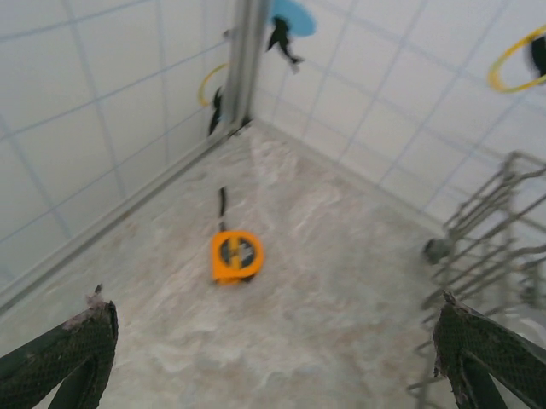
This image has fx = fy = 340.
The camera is 346 mm above the floor.
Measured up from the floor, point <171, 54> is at 135 mm.
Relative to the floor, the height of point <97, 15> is 199 mm.
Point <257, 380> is 0 mm above the floor.
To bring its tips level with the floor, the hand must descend 252 mm.
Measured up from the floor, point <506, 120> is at 161 mm.
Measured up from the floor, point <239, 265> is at 20 mm.
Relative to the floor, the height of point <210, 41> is 129 mm.
